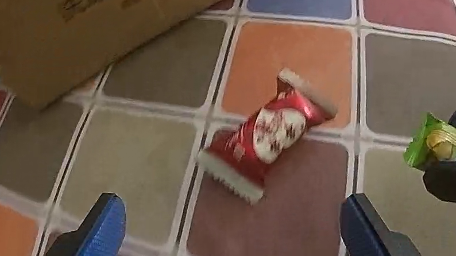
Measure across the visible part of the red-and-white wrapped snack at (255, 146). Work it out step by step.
Physical size ≈ 6.1 cm
Opposite edges: (222, 183), (310, 87)
Size in the image = sqrt((310 - 222)^2 + (183 - 87)^2) = 130 px
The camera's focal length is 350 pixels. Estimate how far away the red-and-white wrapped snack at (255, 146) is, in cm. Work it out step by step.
Depth = focal length * physical size / size in the image = 350 * 6.1 / 130 = 16.4 cm
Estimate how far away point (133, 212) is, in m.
0.16
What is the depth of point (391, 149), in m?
0.16
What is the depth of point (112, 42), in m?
0.20
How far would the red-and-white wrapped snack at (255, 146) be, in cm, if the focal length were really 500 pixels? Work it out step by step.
Depth = focal length * physical size / size in the image = 500 * 6.1 / 130 = 23.5 cm
